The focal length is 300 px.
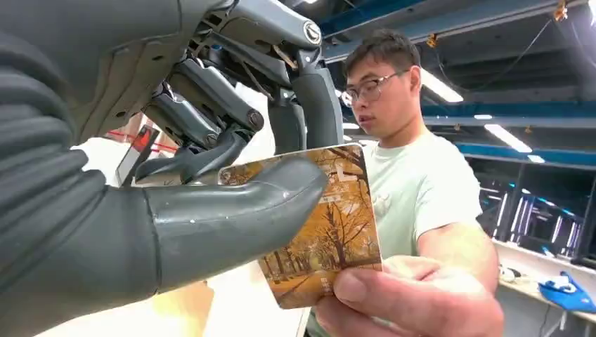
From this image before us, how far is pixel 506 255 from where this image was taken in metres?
2.046

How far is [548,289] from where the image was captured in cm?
173.0

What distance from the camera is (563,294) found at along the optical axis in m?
1.689

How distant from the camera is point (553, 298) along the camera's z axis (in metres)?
1.702

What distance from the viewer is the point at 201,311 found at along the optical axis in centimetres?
60.6

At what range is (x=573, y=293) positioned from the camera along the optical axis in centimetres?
167.6

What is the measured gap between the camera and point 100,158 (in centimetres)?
140.0

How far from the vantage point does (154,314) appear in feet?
1.810
